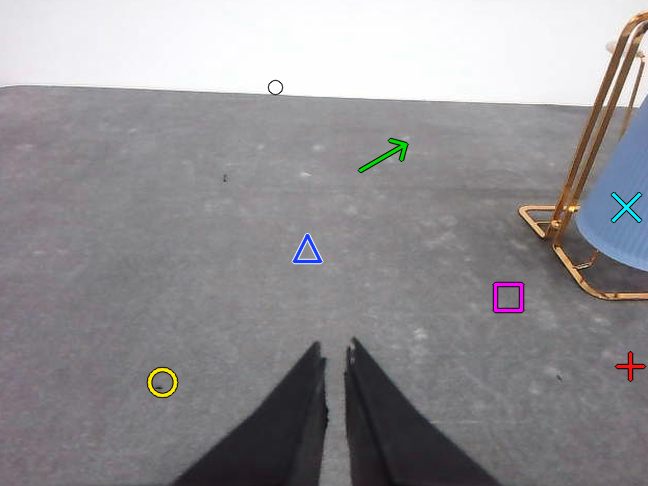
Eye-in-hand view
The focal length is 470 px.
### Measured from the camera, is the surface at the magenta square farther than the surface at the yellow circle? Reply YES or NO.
YES

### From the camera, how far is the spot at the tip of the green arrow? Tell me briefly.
Roughly 55.9 cm from the viewpoint.

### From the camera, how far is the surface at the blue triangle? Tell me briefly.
Somewhere near 36.4 cm.

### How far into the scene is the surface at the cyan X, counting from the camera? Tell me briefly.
29.1 cm from the camera.

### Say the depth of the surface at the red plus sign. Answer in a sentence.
That's 27.8 cm.

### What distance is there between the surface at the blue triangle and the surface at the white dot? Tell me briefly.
Just about 39.9 cm.

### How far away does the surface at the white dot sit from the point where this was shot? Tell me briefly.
About 68.6 cm.

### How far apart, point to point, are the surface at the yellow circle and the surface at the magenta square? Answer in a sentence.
I'd say 22.8 cm.

